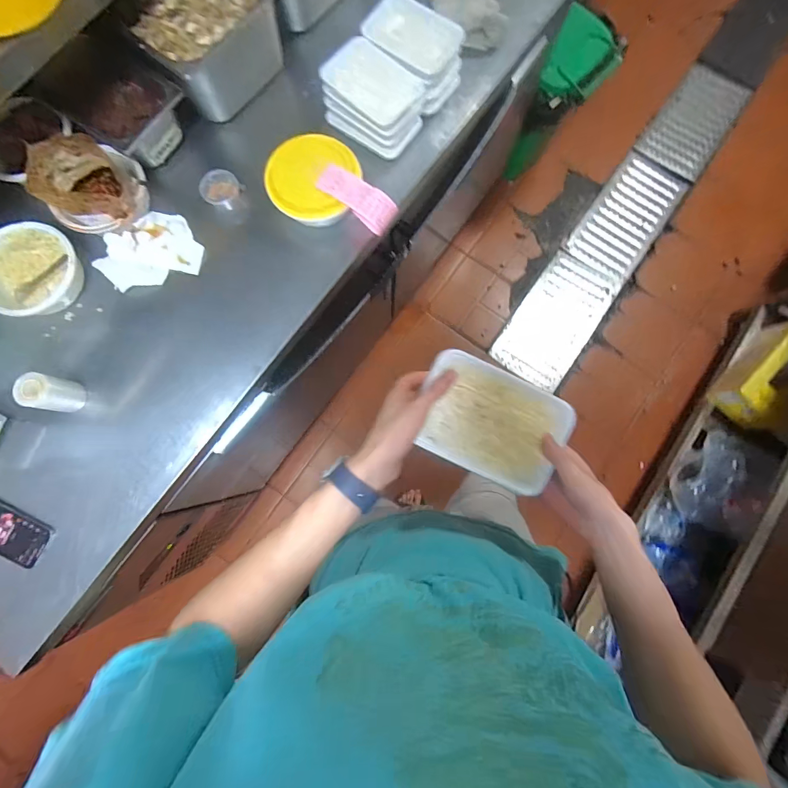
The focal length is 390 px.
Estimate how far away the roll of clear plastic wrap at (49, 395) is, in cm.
64.9
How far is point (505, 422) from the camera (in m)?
0.41
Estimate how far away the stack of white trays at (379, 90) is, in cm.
73.5
